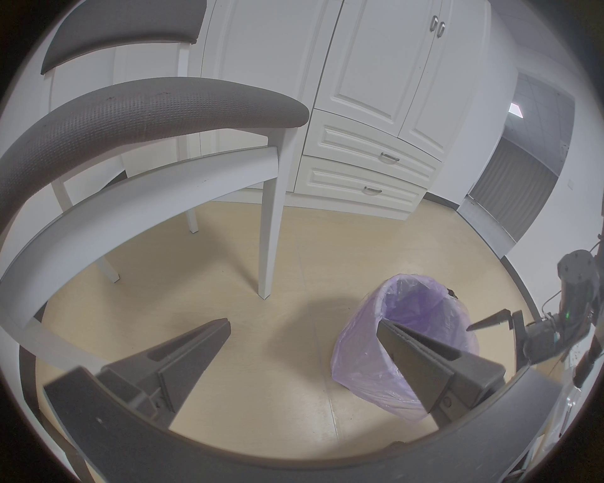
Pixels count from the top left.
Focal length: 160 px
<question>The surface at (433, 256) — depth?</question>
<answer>It's roughly 0.789 meters from the lens.</answer>
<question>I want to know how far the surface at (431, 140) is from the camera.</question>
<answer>Around 0.588 meters.</answer>
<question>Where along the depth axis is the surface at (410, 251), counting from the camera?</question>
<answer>About 0.760 meters from the camera.</answer>
